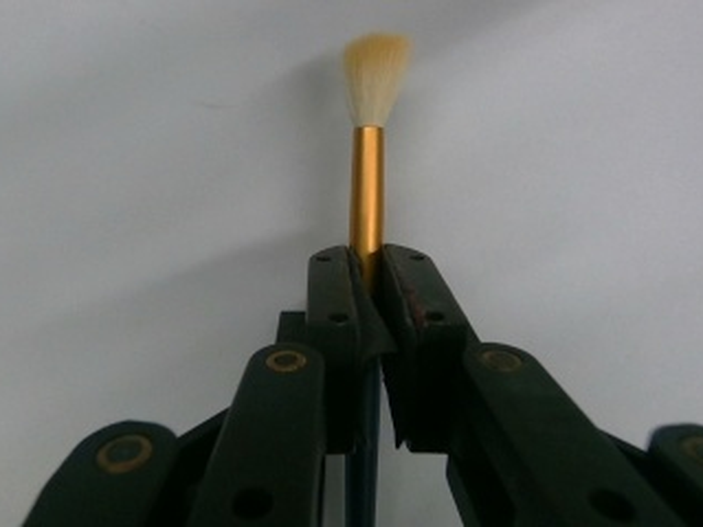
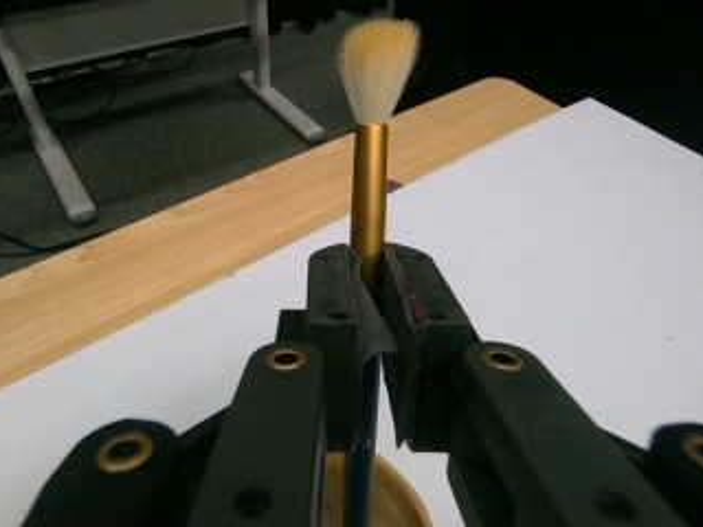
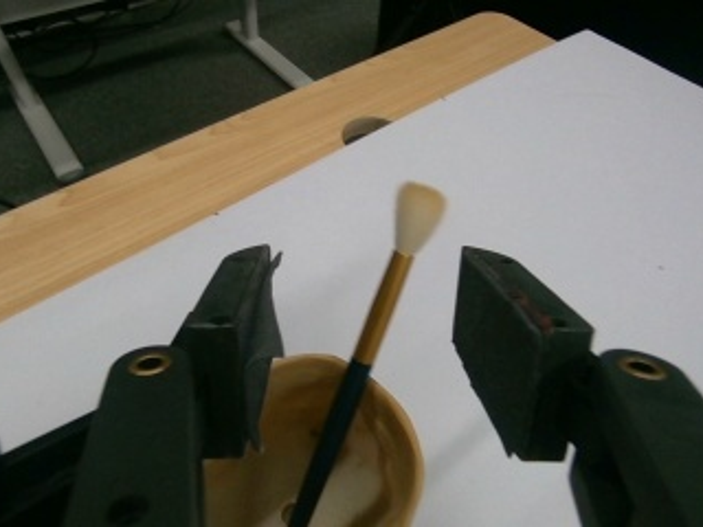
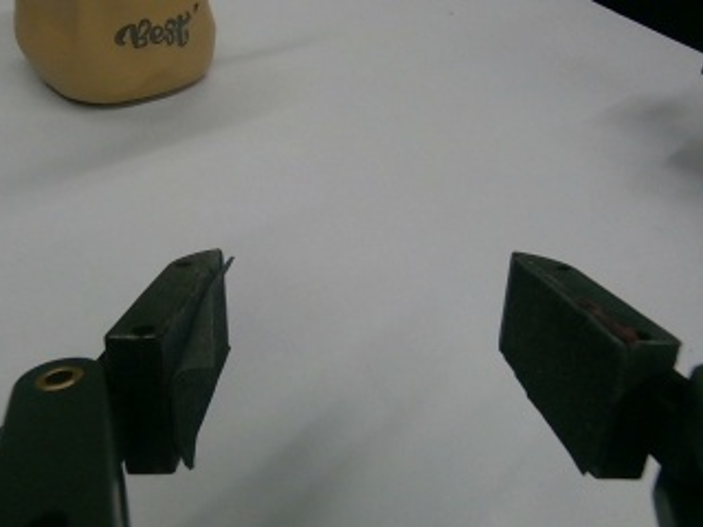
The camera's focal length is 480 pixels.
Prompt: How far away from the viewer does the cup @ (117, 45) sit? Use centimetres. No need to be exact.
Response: 18

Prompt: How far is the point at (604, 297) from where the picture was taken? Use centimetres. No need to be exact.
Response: 8

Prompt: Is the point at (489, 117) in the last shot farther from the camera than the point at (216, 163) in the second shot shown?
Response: No

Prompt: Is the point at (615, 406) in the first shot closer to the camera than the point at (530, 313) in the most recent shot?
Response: No

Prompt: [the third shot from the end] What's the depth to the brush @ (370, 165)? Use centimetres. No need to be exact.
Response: 11

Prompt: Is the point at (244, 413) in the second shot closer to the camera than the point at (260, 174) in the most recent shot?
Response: Yes

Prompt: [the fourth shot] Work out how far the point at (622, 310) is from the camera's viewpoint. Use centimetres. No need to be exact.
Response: 8

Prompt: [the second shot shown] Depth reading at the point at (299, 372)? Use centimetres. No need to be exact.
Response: 7

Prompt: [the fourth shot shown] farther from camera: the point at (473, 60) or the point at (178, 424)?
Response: point at (473, 60)

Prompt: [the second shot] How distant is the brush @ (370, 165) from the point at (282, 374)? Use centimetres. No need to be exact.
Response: 6

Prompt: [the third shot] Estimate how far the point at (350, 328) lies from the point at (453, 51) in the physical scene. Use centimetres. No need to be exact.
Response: 32

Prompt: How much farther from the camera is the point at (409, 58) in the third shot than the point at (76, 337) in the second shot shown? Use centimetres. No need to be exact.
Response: 16

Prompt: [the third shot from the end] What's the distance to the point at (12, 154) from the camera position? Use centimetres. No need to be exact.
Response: 141

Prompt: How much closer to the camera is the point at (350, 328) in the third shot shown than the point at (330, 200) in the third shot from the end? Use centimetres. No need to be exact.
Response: 13

